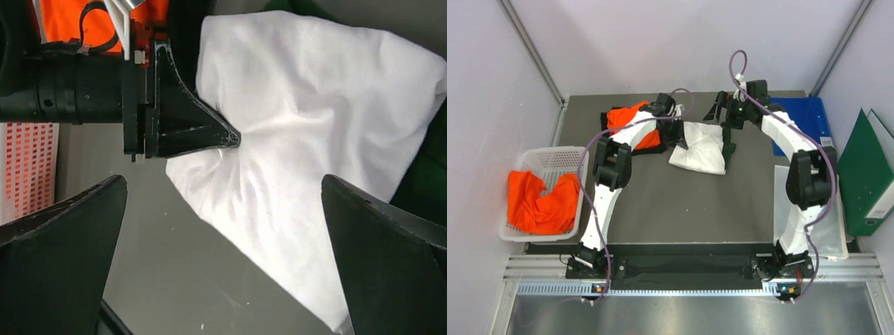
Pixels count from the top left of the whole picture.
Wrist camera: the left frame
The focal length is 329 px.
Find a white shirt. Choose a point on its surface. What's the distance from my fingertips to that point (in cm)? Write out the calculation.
Where the fingertips would meet: at (223, 181), depth: about 14.9 cm
White shirt: at (315, 117), depth: about 23.7 cm
Ahead = object depth - fingertip depth = 23.7 - 14.9 = 8.8 cm
Right of the fingertips: about 6.5 cm
Down from the fingertips: about -3.4 cm
Straight-line distance = sqrt(ahead^2 + right^2 + down^2) = sqrt(8.8^2 + 6.5^2 + (-3.4)^2) = 11.5 cm
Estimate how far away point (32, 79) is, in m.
0.221
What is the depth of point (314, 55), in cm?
23.1
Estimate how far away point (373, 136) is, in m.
0.220
